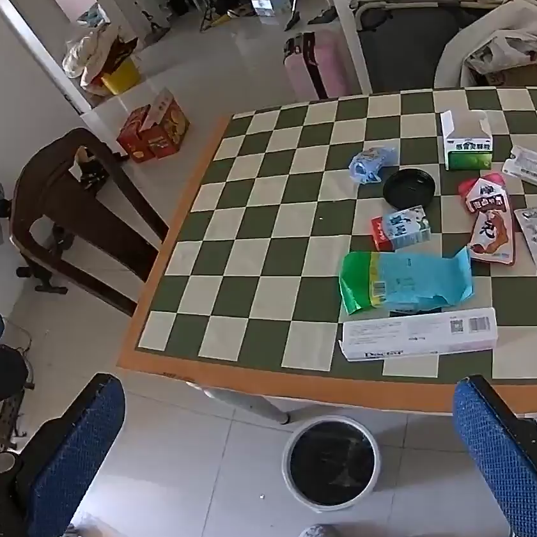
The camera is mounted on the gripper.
Estimate the distance between the camera and the black plastic cup lid at (406,189). Answer in inches. Format: JSON Answer: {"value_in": 25.7}
1.4 inches: is the black plastic cup lid at (406,189) wider than that? Format: JSON Answer: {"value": true}
I need to know which of the white round trash bin at (331,458) and the blue wrapper at (367,163) is farther from the camera. Format: JSON Answer: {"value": "white round trash bin"}
